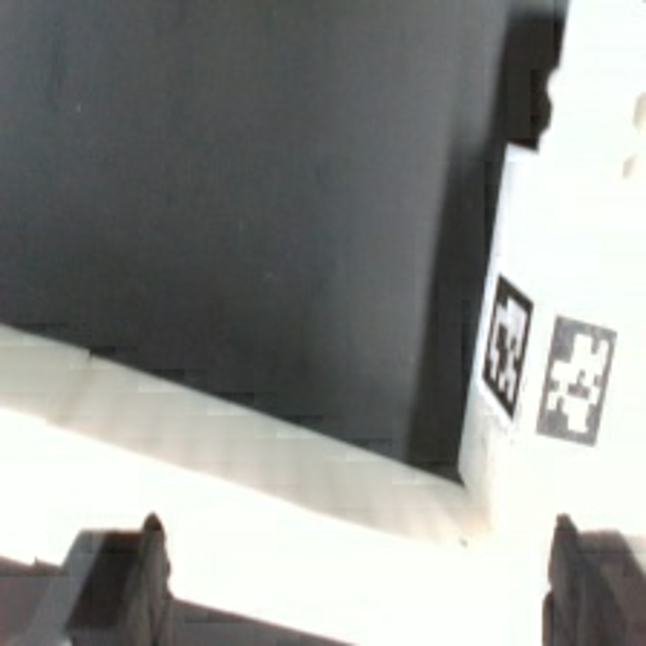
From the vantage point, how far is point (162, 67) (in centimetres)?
12.5

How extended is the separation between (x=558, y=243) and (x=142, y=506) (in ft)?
0.37

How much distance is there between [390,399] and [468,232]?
3.8cm

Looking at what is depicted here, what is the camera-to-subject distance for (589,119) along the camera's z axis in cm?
11.9

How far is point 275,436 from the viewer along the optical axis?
13.7 cm

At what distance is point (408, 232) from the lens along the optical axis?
139mm

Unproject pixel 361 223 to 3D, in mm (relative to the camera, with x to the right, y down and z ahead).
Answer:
(10, -16, 137)

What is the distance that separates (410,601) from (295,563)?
0.112ft

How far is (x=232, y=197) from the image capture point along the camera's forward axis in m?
0.13

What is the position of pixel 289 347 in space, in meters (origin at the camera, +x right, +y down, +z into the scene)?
(-0.012, 0.005, 0.140)

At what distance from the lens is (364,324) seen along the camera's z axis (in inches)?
5.59

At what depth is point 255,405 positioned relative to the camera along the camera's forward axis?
0.14 metres

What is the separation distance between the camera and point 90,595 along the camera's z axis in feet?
0.22

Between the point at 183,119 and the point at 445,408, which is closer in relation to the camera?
the point at 183,119

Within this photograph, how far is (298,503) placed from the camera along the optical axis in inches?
4.81

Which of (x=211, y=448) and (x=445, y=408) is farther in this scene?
(x=445, y=408)

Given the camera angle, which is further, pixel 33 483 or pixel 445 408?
pixel 445 408

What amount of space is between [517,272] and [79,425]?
12.0 cm

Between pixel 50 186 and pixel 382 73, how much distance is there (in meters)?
0.09

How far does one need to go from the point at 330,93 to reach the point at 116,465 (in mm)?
80

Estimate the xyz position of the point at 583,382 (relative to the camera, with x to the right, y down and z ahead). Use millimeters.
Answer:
(71, 10, 127)
